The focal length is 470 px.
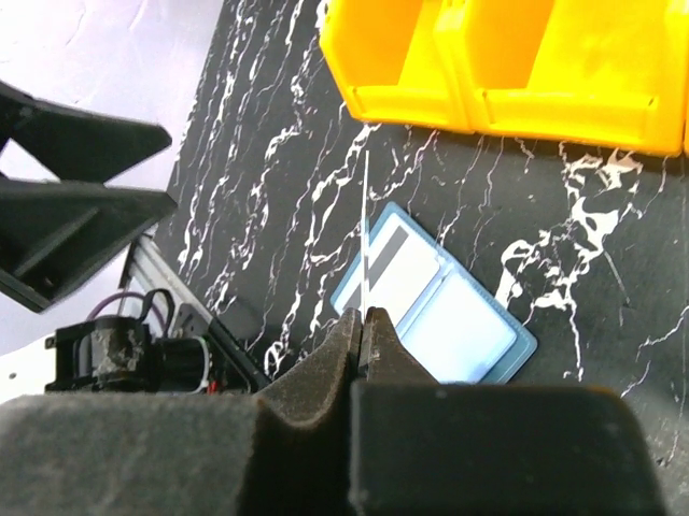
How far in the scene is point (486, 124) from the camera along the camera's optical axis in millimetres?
276

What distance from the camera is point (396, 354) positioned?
0.327 feet

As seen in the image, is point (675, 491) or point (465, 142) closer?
point (675, 491)

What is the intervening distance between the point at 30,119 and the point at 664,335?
384mm

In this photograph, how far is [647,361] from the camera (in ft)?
0.733

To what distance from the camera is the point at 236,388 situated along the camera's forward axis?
49.8 centimetres

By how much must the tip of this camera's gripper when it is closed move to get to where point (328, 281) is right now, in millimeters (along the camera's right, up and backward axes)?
(-19, -1, -268)

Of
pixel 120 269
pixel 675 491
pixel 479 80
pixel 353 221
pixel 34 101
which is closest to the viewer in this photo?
pixel 675 491

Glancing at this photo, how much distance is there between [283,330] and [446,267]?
20.0 cm

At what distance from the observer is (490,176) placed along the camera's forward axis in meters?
0.310

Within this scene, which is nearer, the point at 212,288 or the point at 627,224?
the point at 627,224

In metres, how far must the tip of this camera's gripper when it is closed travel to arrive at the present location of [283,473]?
0.105

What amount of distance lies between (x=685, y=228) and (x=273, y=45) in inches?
18.66

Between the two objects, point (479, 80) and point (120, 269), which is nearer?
point (479, 80)

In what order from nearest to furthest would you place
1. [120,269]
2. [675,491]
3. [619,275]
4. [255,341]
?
[675,491] < [619,275] < [255,341] < [120,269]

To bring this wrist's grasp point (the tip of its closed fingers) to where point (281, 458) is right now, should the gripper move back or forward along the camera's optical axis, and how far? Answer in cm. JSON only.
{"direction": "back", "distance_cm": 10.6}

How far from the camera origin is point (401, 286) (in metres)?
0.338

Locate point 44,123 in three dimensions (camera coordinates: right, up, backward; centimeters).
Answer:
(-18.5, 8.4, -30.7)

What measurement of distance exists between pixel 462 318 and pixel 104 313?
636 millimetres

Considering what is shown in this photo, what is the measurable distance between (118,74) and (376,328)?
2.208 ft

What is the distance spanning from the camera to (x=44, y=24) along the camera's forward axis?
0.595 m

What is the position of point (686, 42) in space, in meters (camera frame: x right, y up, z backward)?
(0.132, 0.084, -0.168)

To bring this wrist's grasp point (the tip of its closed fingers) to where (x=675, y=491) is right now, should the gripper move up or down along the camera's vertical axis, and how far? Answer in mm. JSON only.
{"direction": "down", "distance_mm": 93}

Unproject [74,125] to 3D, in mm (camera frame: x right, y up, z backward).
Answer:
(-170, 84, -311)

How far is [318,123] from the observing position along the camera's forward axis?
18.24 inches

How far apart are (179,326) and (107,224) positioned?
15.37 inches

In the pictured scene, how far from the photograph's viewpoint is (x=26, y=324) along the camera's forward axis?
709 millimetres
